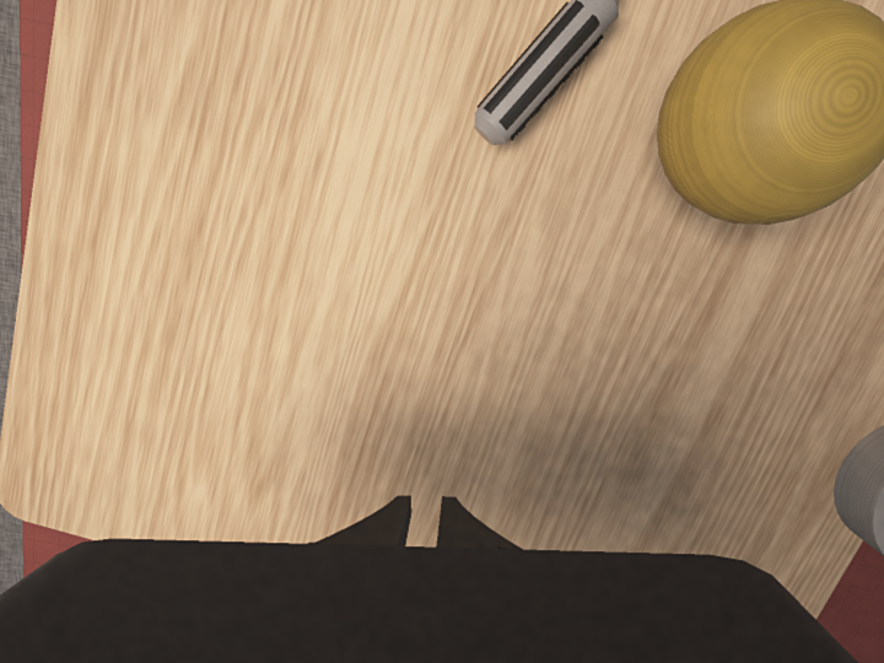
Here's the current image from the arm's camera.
the ball at [776, 112] left or right of hand ... right
the ball at [776, 112] camera distance ... 12 cm
point [867, 345] distance from viewpoint ... 19 cm
